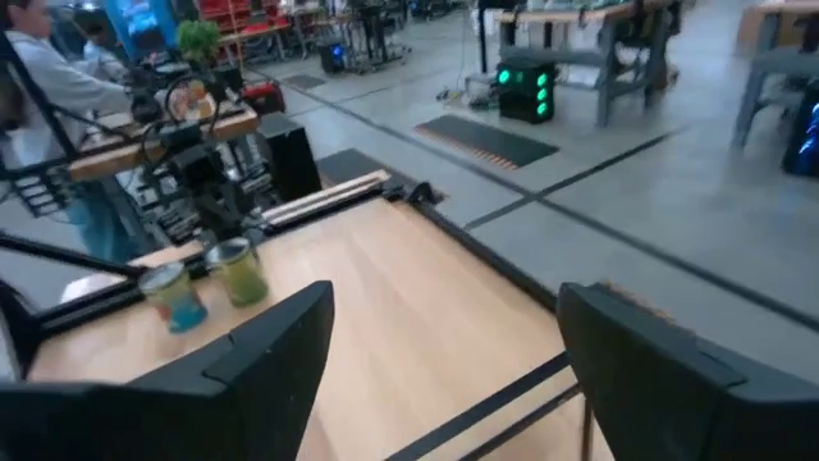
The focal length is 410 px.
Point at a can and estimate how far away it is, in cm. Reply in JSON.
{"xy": [166, 287], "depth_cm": 63.3}
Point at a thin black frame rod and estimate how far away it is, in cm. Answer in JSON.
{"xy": [35, 249], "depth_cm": 67.2}
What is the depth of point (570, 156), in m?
3.00
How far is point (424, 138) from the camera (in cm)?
372.0
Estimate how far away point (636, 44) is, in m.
3.40
